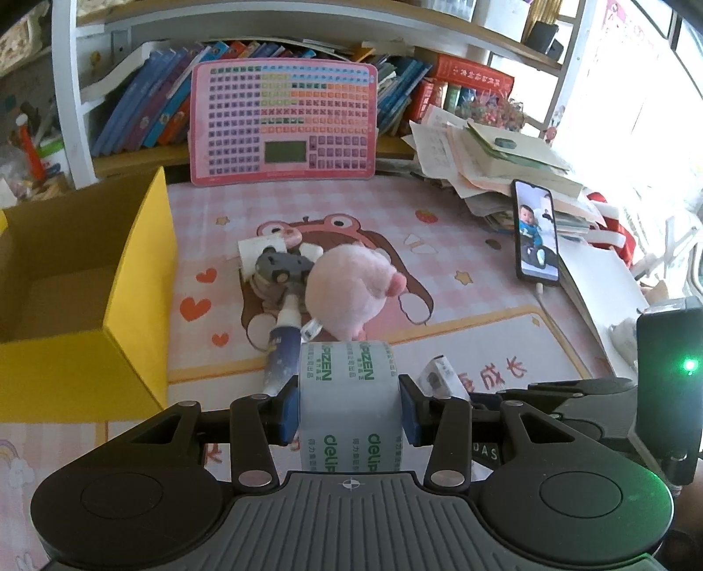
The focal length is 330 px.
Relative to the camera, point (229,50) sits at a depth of 402 millimetres.
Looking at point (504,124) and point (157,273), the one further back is point (504,124).
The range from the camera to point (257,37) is 404 millimetres.
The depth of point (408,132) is 607 millimetres.
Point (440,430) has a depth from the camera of 81 millimetres.
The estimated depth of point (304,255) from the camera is 337 millimetres.
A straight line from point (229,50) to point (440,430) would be 607 millimetres long.
